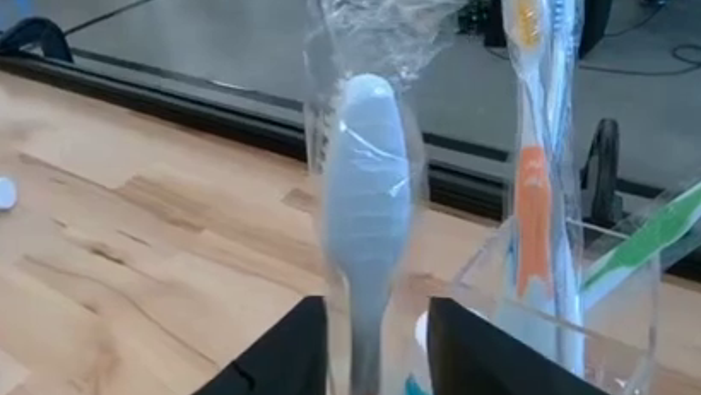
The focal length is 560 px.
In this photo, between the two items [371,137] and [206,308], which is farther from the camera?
[206,308]

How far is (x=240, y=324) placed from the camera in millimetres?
293

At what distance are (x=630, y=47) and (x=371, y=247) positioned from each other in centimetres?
295.7

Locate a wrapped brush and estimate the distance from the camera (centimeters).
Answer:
(363, 171), 9.9 centimeters

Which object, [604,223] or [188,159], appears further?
[188,159]

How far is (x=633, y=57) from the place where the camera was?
257.9 centimetres

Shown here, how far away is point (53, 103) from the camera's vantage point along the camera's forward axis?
518 millimetres

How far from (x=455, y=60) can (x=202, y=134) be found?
7.785 ft

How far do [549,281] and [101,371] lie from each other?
216 mm

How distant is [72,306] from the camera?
306mm

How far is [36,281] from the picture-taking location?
1.061 ft

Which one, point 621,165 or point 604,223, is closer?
point 604,223

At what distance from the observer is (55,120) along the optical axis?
0.492 m

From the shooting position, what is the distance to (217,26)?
3.211 meters

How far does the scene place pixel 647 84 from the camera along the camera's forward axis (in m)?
2.364

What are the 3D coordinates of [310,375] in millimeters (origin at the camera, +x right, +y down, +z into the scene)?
(-5, 24, 74)

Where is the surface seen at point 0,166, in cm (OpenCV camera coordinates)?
(-27.9, -2.5, 43.0)

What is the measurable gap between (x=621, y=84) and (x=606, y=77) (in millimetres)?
76
